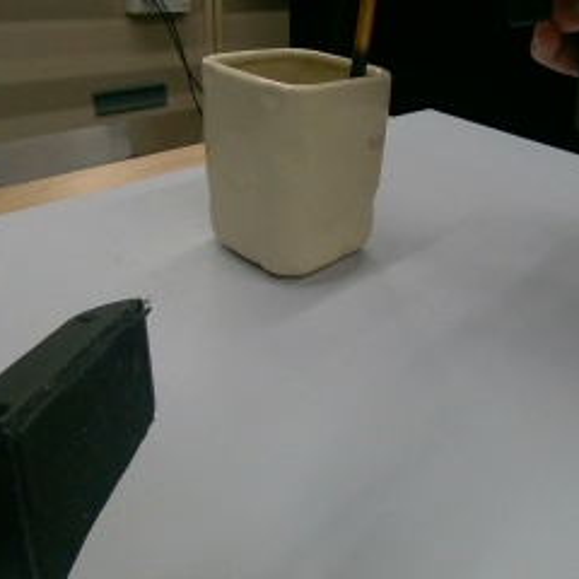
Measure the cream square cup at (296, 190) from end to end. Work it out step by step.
True size: about 13.5 cm
Edge pixels: (296, 49), (296, 273)
Size in the image = 273 - 49 = 224 px
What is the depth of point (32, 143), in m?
2.080
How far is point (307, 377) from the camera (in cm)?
23.7
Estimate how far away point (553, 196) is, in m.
0.432
